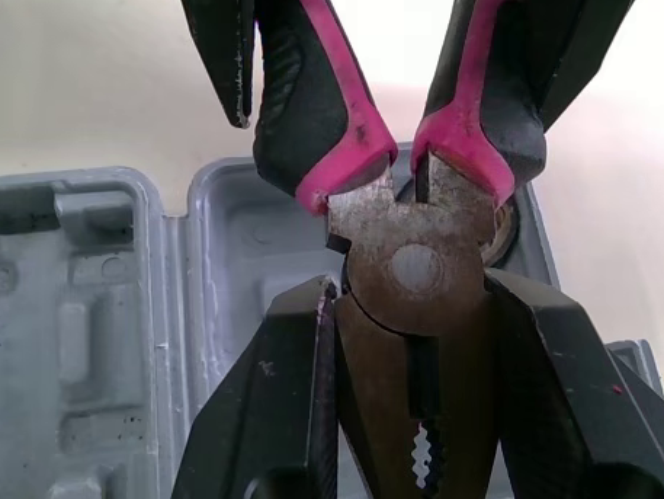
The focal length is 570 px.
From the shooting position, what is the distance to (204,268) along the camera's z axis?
7.55 inches

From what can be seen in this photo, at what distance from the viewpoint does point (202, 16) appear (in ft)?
0.287

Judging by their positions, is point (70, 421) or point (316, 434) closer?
point (316, 434)

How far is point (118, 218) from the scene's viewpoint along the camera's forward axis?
19.4 centimetres

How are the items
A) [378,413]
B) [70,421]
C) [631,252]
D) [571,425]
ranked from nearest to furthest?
[571,425]
[378,413]
[70,421]
[631,252]

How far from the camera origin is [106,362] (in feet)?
0.603

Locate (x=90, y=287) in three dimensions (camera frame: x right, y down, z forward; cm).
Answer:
(-8.0, 1.3, 19.3)

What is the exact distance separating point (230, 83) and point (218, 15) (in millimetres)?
13

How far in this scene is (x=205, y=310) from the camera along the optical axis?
7.38 inches

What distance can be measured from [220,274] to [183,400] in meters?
0.043

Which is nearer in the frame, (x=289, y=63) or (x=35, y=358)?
(x=289, y=63)

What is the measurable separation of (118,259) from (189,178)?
3.9cm

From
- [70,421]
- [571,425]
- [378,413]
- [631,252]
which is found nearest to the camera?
[571,425]

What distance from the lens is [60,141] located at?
0.711 feet

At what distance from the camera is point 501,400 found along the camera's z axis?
82mm

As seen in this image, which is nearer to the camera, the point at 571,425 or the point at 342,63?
the point at 571,425

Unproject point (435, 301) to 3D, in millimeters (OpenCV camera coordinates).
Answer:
(15, 8, 84)

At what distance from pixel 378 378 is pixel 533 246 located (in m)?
0.134

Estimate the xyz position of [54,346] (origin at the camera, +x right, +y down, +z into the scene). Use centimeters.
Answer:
(-8.9, 3.1, 18.8)

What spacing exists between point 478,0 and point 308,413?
0.078m

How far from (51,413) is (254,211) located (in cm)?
9.1

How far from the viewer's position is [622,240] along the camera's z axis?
0.214 m

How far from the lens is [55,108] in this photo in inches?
8.72
